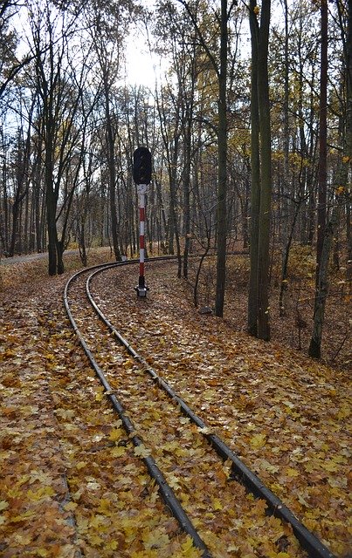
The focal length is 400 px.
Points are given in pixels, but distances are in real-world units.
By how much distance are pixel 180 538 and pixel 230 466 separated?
3.94ft

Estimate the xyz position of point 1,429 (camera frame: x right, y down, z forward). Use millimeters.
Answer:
(-2124, 1832, 4875)

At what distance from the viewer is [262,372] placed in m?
7.85

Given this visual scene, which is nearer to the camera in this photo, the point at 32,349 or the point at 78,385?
the point at 78,385

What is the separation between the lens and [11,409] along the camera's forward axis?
212 inches

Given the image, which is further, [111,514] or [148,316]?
[148,316]

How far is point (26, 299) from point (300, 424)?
10102mm

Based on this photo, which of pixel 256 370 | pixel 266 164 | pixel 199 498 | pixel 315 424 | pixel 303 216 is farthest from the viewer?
pixel 303 216

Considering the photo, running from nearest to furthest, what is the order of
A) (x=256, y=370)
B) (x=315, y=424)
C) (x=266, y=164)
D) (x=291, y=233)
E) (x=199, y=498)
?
(x=199, y=498) < (x=315, y=424) < (x=256, y=370) < (x=266, y=164) < (x=291, y=233)

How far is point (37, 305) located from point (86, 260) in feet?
51.8

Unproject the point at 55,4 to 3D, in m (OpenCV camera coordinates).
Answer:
(-4.61, -10.51, 15.34)

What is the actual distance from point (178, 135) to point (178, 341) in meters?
15.7

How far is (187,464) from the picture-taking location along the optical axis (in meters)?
4.69

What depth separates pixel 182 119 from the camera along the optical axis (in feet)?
58.5

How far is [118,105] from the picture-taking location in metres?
30.0

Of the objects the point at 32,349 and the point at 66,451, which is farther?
the point at 32,349

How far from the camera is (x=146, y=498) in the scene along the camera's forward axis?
159 inches

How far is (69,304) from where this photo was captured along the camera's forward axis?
12.1m

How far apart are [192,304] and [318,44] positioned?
10003mm

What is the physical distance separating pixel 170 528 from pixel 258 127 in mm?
10446

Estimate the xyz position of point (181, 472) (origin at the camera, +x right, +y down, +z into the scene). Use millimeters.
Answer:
(59, 2184, 4527)

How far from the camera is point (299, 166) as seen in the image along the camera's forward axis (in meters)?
22.3

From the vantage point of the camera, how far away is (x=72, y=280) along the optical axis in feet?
56.1
